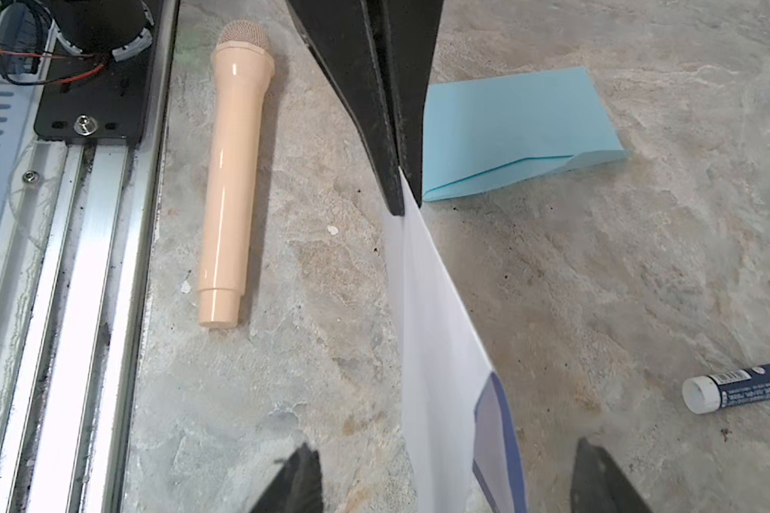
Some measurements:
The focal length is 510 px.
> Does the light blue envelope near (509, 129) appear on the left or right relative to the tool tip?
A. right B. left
A
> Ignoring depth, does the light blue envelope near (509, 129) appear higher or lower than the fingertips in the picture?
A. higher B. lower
A
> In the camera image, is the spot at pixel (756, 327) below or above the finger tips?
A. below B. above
B
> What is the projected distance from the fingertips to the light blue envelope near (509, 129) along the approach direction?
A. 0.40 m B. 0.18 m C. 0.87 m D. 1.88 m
A
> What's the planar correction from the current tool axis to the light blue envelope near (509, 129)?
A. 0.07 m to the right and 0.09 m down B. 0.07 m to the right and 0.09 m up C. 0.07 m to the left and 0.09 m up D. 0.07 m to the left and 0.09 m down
A
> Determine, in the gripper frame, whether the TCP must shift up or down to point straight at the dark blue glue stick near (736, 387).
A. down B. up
A
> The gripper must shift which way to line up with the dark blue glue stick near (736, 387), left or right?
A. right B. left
A
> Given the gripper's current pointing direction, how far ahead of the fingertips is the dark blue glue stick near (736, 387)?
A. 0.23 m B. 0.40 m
A
